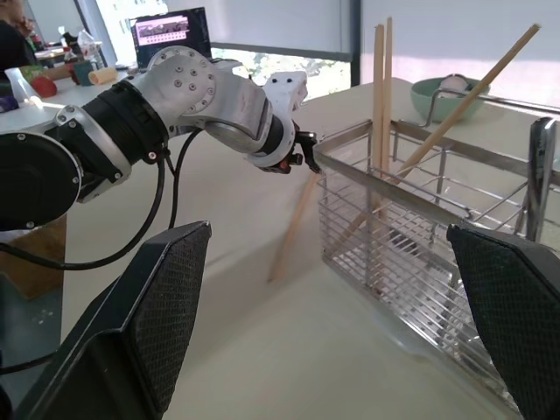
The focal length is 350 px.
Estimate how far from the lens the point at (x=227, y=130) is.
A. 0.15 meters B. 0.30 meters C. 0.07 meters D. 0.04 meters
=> B
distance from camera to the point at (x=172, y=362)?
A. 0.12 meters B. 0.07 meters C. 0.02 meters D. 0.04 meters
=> B
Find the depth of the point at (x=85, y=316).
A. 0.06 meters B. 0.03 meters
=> A
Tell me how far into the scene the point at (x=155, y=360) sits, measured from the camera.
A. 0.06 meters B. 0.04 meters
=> A
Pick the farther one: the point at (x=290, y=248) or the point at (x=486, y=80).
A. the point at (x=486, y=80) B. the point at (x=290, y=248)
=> B
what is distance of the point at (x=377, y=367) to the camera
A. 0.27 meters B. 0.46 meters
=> A
